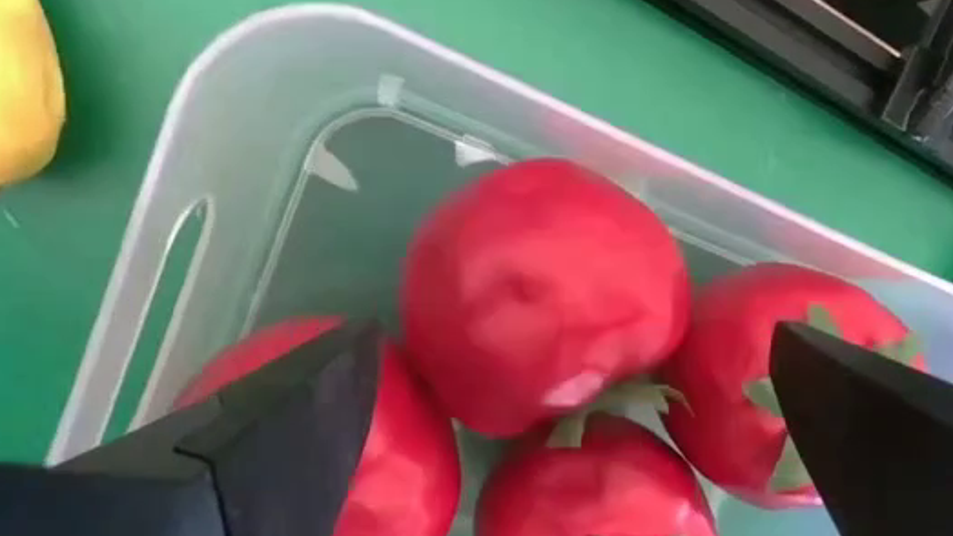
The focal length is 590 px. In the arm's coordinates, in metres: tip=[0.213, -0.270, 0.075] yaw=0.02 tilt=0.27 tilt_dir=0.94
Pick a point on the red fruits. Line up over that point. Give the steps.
Red fruits: pixel (542, 301)
Going straight down, the gripper lands at: (569, 326)
Error right in the image ≈ -0.005 m
Error up in the image ≈ 0.005 m
Image right, in the arm's axes = (cos(yaw), sin(yaw)) = (cos(0.02), sin(0.02)) = (1.000, 0.020)
Image up, in the arm's axes = (-sin(yaw), cos(yaw)) = (-0.020, 1.000)
Move = error right × image right + error up × image up = -0.005 × (1.000, 0.020) + 0.005 × (-0.020, 1.000) = (-0.005, 0.005) m
Target = tip + move = (0.213, -0.270) + (-0.005, 0.005) = (0.208, -0.265) m
Distance to move = √((-0.005)² + 0.005²) = 0.007 m
Lined up to begin with (within 0.02 m)? 0.007 < 0.02, so yes
